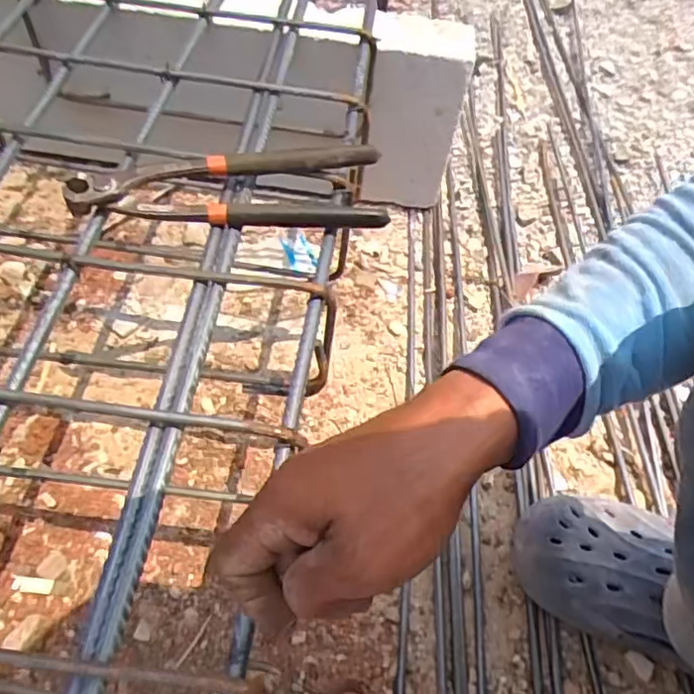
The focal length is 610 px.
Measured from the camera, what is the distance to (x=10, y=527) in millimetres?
496

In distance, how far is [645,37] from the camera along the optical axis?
1.095 meters

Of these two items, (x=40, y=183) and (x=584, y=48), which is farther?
(x=584, y=48)

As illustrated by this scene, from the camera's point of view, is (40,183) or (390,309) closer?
(390,309)

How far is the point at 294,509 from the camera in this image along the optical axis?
24.4 cm

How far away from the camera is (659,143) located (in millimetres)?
890

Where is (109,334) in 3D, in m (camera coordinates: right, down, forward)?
(-0.244, -0.013, 0.632)

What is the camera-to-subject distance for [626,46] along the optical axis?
1.075 m

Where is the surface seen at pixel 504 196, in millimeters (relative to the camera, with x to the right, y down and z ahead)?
(206, -197, 805)

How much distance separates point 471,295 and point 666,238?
408mm

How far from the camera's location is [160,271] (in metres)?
0.407

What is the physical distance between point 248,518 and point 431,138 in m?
0.562

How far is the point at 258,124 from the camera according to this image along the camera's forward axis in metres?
0.686

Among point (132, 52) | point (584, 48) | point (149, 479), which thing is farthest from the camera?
point (584, 48)

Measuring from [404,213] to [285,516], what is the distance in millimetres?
584

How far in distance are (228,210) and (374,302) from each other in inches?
10.74

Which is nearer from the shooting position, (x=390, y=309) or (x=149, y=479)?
(x=149, y=479)

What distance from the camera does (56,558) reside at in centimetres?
48.8

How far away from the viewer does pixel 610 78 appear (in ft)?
3.292

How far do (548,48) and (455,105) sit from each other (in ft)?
1.653

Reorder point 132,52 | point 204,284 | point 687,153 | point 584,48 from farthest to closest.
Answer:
point 584,48
point 687,153
point 132,52
point 204,284

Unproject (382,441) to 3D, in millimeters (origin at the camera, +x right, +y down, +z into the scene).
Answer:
(14, 38, 250)
